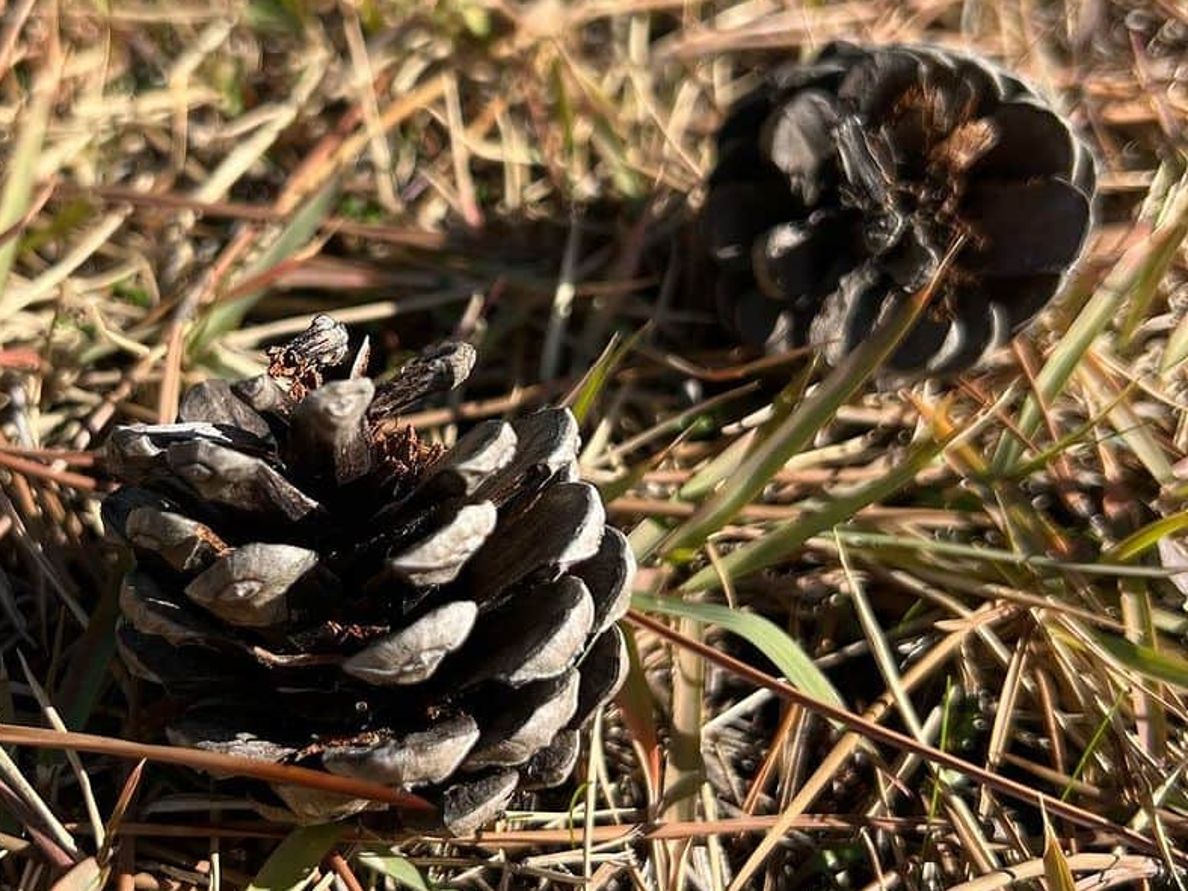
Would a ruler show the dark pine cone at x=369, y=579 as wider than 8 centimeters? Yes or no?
No.
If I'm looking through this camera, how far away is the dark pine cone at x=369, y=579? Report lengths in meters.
About 0.175 meters.
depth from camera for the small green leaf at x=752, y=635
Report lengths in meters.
About 0.190 meters.
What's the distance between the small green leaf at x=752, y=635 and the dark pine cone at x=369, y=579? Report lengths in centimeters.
About 4.1 centimeters.
